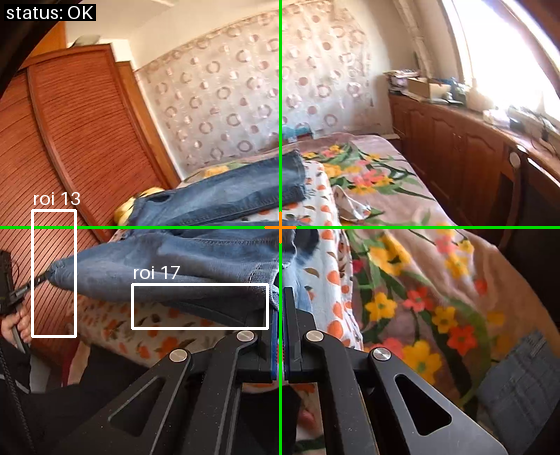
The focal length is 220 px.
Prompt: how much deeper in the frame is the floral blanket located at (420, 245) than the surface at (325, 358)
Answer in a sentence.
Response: The additional distance from the camera to the floral blanket located at (420, 245), beyond the surface at (325, 358), is 46.8 cm.

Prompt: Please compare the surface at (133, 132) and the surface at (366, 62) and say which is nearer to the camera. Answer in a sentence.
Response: Comparing the surface at (133, 132) with the surface at (366, 62), the nearer to the camera is the surface at (133, 132).

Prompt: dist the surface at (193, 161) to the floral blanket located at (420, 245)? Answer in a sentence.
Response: The real-world distance between the surface at (193, 161) and the floral blanket located at (420, 245) is approximately 233.6 cm.

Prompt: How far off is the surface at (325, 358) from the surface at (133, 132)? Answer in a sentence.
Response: The real-world distance between the surface at (133, 132) and the surface at (325, 358) is approximately 162.1 cm.

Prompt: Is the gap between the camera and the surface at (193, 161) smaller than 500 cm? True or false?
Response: true

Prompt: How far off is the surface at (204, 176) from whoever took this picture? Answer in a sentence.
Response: The camera sees the surface at (204, 176) at a depth of 138.7 cm.

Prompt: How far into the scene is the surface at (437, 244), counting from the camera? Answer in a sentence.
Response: The range from the camera to the surface at (437, 244) is 51.1 cm.

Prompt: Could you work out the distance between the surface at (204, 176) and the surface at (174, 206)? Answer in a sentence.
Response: The distance from the surface at (204, 176) to the surface at (174, 206) is 99.1 cm.

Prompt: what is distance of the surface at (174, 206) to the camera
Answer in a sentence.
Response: From where the picture was taken, the surface at (174, 206) is about 49.3 cm away.

